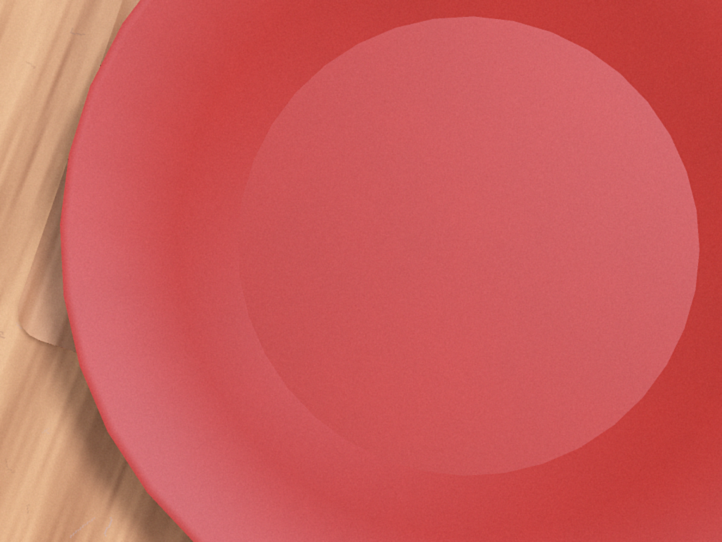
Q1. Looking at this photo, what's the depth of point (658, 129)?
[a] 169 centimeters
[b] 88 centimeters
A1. b

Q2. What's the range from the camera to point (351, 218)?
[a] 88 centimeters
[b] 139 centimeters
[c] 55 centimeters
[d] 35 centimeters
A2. a

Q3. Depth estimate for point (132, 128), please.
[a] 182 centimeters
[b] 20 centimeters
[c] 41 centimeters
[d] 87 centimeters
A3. d

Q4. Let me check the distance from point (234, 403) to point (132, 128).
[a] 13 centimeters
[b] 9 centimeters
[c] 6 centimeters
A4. b

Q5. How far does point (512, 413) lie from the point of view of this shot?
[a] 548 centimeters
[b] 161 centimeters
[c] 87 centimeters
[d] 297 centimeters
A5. c

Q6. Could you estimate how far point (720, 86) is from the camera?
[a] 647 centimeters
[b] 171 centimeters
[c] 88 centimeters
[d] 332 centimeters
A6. c

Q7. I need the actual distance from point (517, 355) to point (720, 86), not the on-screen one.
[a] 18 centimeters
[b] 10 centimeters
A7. b

